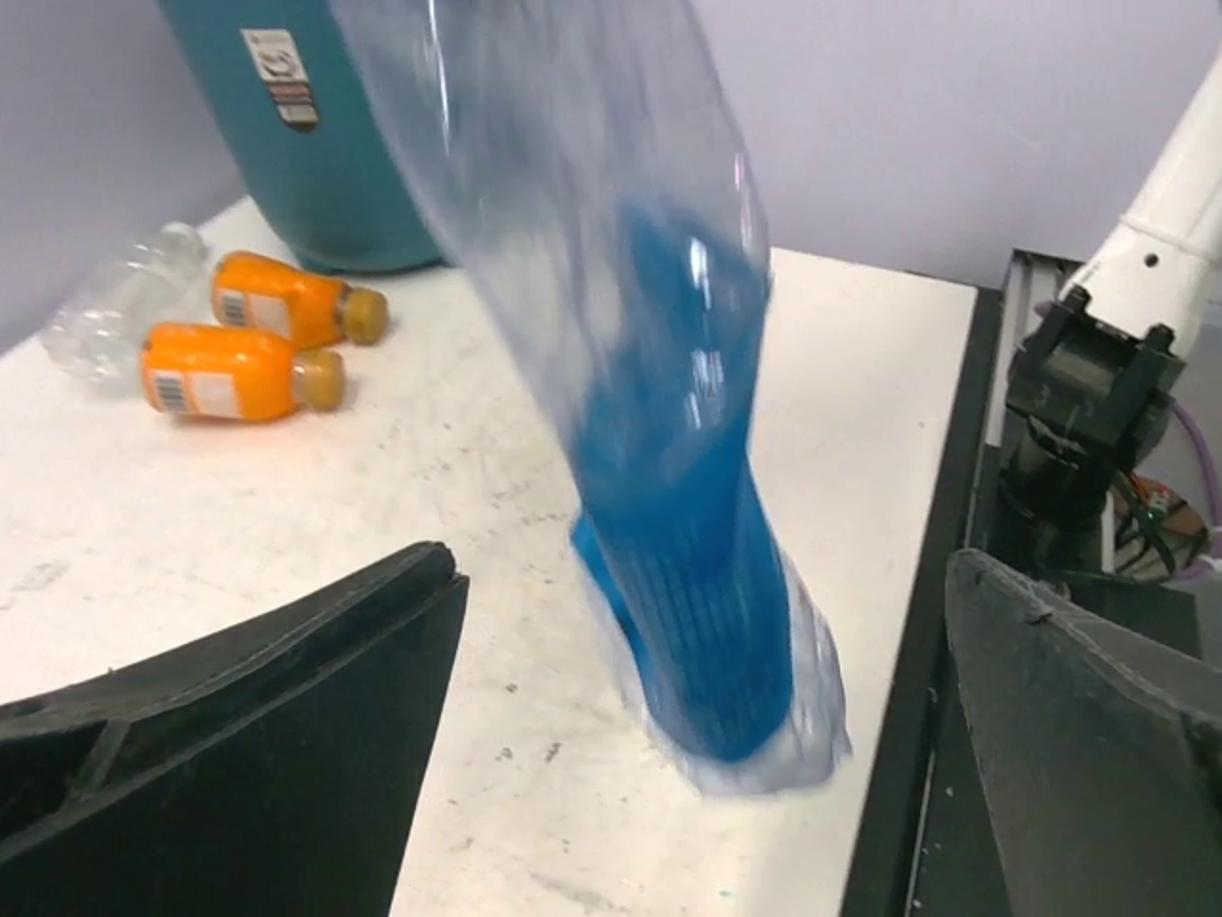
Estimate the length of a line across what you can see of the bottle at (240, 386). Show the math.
Real size ≈ 6.1 cm
Opposite edges: (238, 418), (246, 329)
Size in the image = √((246 − 238)² + (418 − 329)²) = 89 px
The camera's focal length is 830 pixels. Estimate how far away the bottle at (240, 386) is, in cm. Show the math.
Distance from the camera = focal length × real size / size in the image = 830 × 6.1 / 89 = 56.9 cm
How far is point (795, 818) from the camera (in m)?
0.40
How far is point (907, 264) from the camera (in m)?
0.80
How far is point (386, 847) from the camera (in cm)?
11.7
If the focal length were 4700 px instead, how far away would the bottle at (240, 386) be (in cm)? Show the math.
Distance from the camera = focal length × real size / size in the image = 4700 × 6.1 / 89 = 322.1 cm
